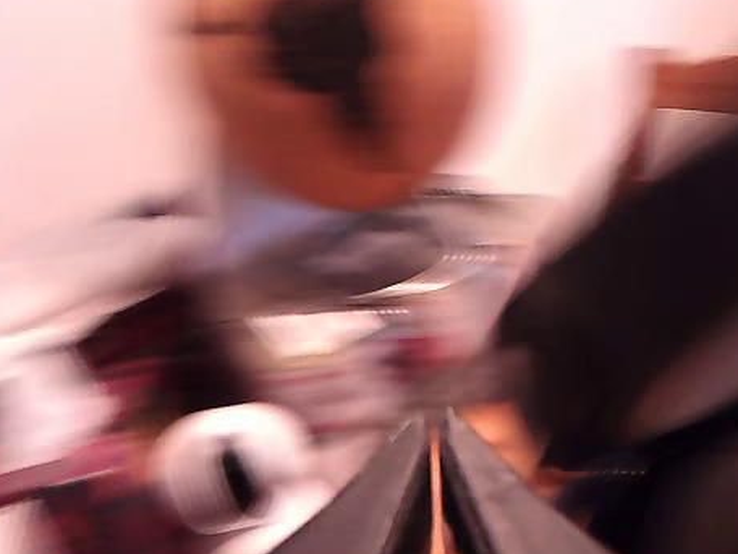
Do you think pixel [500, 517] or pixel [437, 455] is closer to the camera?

pixel [500, 517]

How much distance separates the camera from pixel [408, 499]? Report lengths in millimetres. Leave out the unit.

99

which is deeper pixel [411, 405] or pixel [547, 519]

pixel [411, 405]

